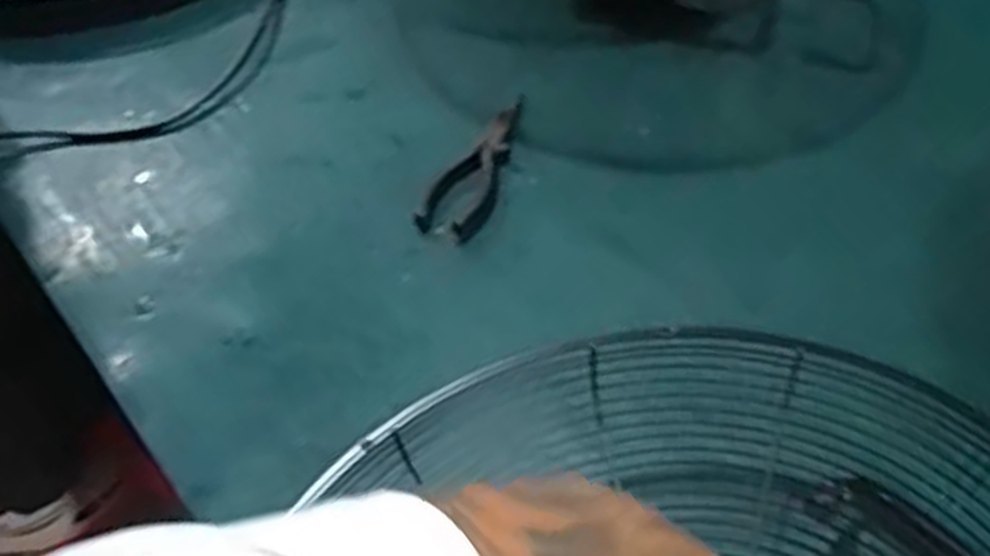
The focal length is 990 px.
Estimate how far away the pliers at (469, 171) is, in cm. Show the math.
Opposite edges: (522, 101), (427, 236)
Physical size across the line of sight ≈ 12.5 cm
Size in the image = √((522 − 427)² + (236 − 101)²) = 165 px
Depth = focal length × physical size ÷ size in the image = 990 × 12.5 ÷ 165 = 75.0 cm
